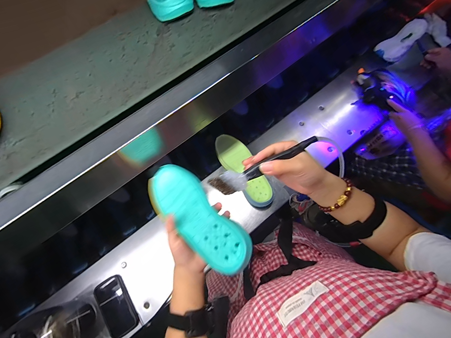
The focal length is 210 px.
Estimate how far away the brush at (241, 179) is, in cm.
30.1
